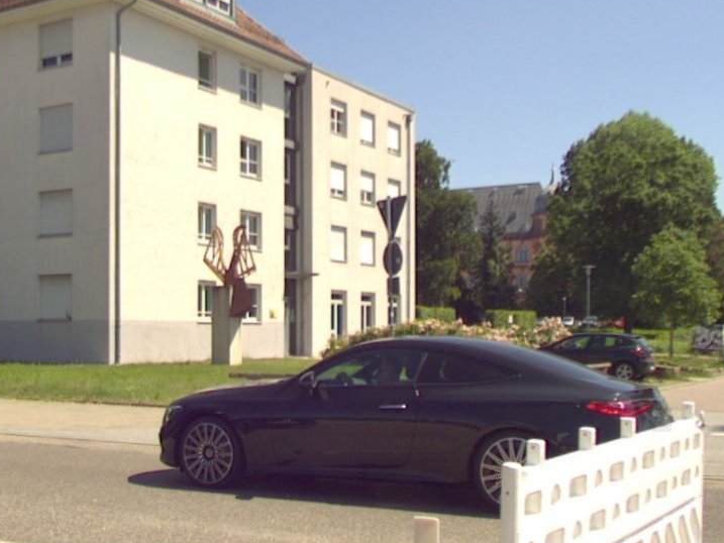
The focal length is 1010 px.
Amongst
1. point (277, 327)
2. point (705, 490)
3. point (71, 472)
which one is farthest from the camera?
point (277, 327)

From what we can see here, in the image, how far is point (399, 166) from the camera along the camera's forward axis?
4989cm

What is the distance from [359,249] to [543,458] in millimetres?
37929

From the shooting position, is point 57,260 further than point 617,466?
Yes

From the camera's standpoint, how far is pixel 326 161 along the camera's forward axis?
142 ft

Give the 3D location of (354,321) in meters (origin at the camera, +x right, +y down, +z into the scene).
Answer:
(-0.41, 2.18, 45.07)

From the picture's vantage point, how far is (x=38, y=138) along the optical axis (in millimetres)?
32244

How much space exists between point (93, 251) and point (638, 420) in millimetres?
25580

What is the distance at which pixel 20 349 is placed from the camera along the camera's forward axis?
3222cm

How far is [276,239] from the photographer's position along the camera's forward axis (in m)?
39.3

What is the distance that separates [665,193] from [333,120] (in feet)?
143

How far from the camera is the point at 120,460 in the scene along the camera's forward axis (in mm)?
11550

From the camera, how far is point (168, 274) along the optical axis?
1300 inches

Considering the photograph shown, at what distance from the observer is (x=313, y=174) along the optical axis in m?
42.4

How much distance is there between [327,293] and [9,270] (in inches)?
577

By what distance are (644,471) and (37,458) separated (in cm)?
705

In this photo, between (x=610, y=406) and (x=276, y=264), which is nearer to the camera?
(x=610, y=406)

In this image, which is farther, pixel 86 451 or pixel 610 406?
pixel 86 451

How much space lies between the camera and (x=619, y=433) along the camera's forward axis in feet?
25.9

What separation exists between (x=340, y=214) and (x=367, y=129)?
502 cm

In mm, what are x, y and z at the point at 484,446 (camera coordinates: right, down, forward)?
(946, 1353, 8163)

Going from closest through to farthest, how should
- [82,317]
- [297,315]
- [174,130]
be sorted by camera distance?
1. [82,317]
2. [174,130]
3. [297,315]

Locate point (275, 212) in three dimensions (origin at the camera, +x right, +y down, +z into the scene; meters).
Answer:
(-3.43, -2.26, 39.37)
